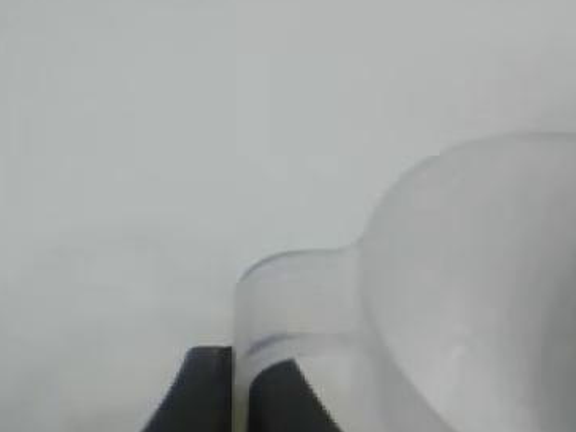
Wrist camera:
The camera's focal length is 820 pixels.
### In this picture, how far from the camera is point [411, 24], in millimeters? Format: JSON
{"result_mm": 334}

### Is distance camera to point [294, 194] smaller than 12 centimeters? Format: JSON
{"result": false}

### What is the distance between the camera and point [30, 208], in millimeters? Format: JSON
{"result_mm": 258}

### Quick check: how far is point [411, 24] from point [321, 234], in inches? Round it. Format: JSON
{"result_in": 5}

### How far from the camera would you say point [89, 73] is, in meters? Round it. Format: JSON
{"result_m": 0.31}

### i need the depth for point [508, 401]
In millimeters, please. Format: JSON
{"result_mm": 217}

